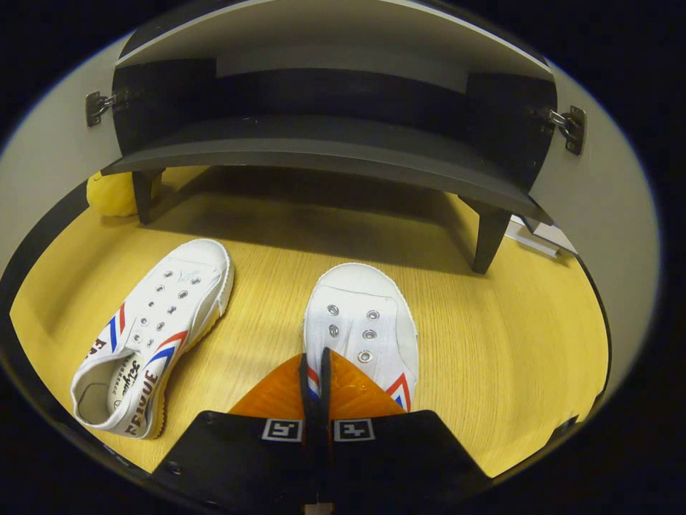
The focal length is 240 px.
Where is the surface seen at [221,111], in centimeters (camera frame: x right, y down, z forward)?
(-21.8, -31.8, 30.1)

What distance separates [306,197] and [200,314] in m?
0.230

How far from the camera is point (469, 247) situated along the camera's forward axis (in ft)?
0.914

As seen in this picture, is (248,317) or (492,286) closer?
(248,317)

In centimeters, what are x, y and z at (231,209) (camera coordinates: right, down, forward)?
(-14.9, -7.5, 27.4)

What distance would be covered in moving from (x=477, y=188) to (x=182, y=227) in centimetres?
33.1

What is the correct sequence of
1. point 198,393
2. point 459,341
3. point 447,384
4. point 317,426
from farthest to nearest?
point 459,341, point 447,384, point 198,393, point 317,426

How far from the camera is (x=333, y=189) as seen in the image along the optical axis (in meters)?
0.334

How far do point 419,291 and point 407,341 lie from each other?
84 millimetres

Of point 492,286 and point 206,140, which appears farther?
point 492,286

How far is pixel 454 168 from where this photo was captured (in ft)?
0.591

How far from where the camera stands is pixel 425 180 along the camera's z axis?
0.166 meters

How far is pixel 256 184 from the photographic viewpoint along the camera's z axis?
0.325 meters

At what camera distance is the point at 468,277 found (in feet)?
0.788

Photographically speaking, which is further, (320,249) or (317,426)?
(320,249)

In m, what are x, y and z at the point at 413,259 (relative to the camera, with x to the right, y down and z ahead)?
(0.080, 0.002, 0.250)

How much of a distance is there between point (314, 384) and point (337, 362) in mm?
22

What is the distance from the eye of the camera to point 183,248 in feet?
0.591

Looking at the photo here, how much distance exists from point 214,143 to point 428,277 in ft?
0.874

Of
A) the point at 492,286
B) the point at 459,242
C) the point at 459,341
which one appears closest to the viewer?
the point at 459,341

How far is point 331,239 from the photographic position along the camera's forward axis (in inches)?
10.10

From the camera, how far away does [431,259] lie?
25.4 centimetres

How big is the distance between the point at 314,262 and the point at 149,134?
12.02 inches
